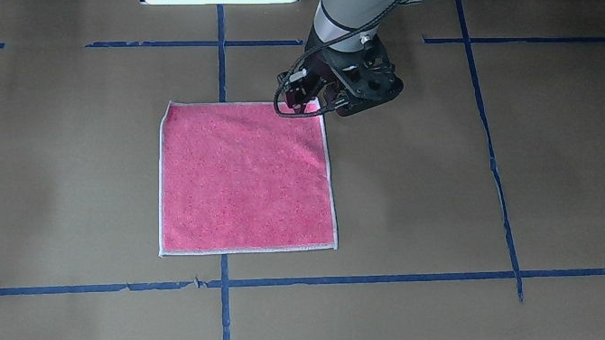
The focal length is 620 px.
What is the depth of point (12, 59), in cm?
96.6
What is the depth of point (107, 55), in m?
0.974
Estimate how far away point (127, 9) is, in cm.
101.8
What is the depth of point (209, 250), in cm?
84.9
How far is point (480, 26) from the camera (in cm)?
103.4
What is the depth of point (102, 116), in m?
0.931
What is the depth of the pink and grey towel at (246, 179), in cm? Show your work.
Endpoints: (159, 179), (332, 179)
Actual span ~ 24.9 cm
Span in pixels = 332 - 159 = 173 px
Depth = focal length * actual span / span in pixels = 620 * 24.9 / 173 = 89.2 cm
